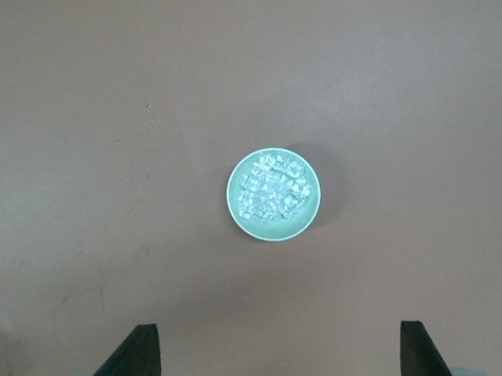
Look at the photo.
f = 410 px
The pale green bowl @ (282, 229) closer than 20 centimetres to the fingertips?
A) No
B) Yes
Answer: A) No
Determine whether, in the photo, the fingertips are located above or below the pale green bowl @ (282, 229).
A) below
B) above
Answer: A) below
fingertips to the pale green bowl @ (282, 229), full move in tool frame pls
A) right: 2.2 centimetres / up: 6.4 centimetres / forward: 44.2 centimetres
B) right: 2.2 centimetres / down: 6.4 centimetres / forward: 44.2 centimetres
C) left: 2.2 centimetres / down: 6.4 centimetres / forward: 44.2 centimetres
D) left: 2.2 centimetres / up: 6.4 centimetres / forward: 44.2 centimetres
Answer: C) left: 2.2 centimetres / down: 6.4 centimetres / forward: 44.2 centimetres
